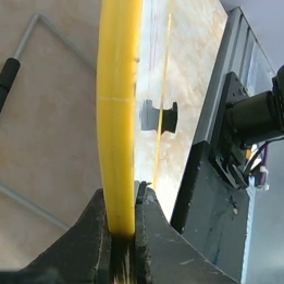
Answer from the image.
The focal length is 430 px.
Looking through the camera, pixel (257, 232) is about twenty-two inches away.
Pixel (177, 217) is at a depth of seventeen inches.
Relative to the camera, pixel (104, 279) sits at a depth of three inches.
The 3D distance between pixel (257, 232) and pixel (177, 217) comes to seven inches.
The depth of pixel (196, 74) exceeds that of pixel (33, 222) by eleven inches.
